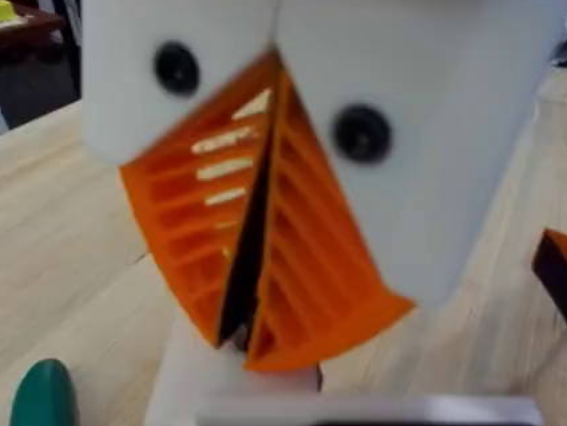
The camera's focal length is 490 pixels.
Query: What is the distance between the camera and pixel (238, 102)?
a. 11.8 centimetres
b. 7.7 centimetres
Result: a
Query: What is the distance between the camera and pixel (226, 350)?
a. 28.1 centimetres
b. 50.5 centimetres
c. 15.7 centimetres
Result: c
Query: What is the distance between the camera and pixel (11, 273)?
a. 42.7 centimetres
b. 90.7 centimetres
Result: a
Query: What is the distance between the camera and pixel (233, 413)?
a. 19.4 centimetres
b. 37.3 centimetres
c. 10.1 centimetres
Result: c
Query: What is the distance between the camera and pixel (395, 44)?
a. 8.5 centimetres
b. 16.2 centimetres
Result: a
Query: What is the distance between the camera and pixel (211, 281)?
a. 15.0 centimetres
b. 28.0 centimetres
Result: a
